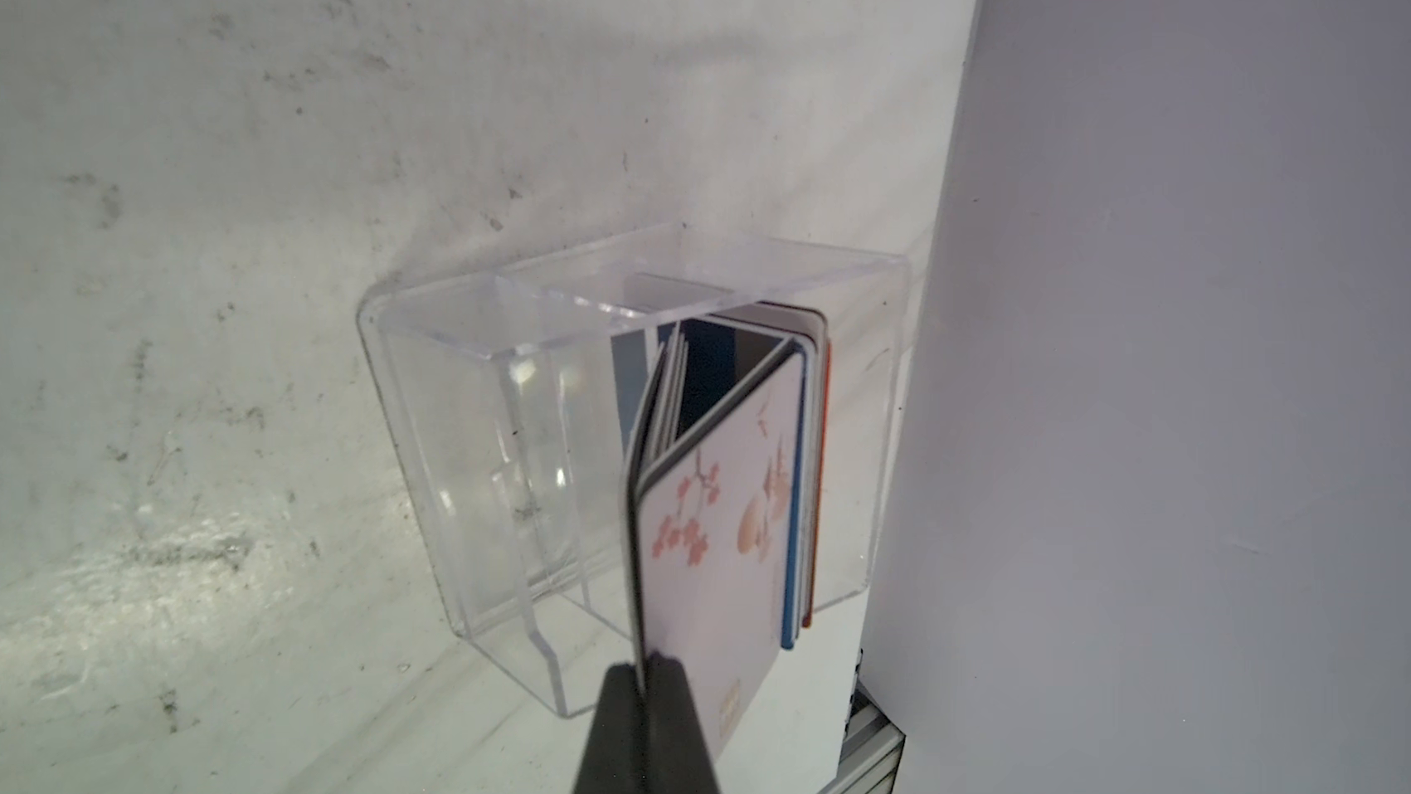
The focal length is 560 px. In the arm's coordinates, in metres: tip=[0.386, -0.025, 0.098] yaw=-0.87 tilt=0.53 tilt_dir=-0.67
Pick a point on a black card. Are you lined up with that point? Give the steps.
Black card: at (633, 547)
Where the gripper would land: (494, 461)
Error right in the image ≈ -0.002 m
Error up in the image ≈ 0.028 m (measured parallel to the ground, though from here the point appears below the landing spot)
Image right, in the arm's axes = (cos(yaw), sin(yaw)) = (cos(-0.87), sin(-0.87)) = (0.645, -0.764)
Image up, in the arm's axes = (-sin(yaw), cos(yaw)) = (0.764, 0.645)
Move = error right · image right + error up · image up = -0.002 · (0.645, -0.764) + 0.028 · (0.764, 0.645) = (0.020, 0.020) m
Target = tip + move = (0.386, -0.025) + (0.020, 0.020) = (0.406, -0.005) m
Distance to move = √(0.020² + 0.020²) = 0.028 m
Lined up (within 0.02 m)? 0.028 ≥ 0.02, so no
